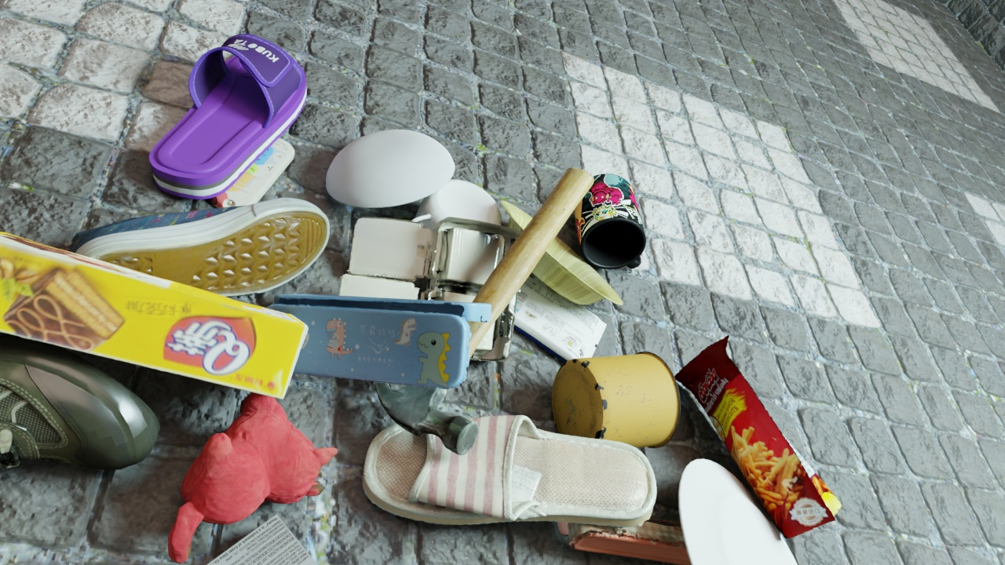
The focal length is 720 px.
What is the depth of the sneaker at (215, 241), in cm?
68.3
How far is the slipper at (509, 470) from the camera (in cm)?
63.5
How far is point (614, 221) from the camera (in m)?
0.899
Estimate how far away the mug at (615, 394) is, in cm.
74.7
